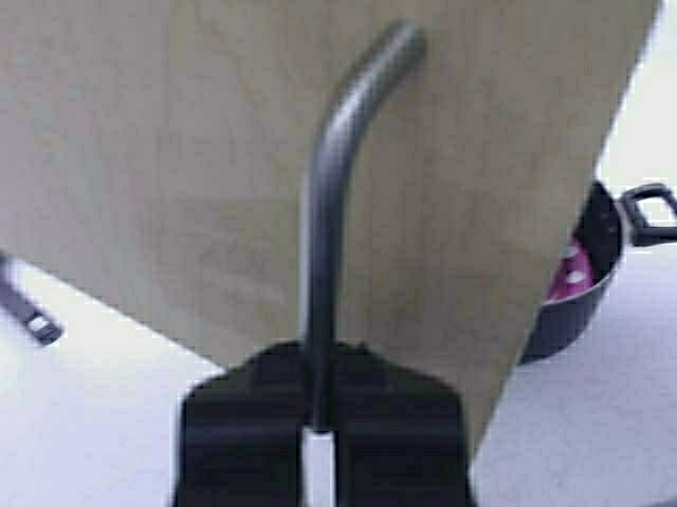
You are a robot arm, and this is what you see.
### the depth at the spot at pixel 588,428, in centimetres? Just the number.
60

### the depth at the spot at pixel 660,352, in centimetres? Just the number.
66

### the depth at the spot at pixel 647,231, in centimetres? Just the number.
76

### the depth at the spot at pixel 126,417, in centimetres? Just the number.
60

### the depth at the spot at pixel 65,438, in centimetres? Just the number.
59

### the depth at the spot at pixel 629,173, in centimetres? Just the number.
85

